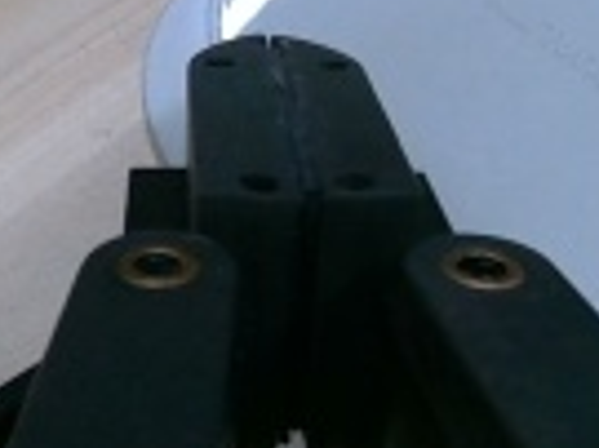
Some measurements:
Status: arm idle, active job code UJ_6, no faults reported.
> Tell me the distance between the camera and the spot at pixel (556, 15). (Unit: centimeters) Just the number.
11.8
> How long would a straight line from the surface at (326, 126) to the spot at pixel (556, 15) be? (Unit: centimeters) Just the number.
4.1
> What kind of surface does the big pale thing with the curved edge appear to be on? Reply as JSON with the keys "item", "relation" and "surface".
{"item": "big pale thing with a curved edge", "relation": "on", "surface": "light wood-look surface"}
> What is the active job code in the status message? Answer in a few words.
UJ_6
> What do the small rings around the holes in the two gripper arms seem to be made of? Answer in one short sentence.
They seem to be made of a brass-coloured metal.
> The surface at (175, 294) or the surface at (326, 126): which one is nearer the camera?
surface at (175, 294)
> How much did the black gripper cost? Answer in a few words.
Can't tell from the photo.
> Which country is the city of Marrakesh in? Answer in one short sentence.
Marrakesh is in Morocco.
